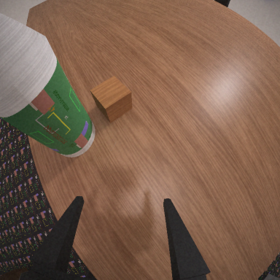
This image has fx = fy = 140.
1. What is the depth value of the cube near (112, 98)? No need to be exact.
7 inches.
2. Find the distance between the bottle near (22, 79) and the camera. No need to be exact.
2 inches.
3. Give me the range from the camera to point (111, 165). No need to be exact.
7 inches.
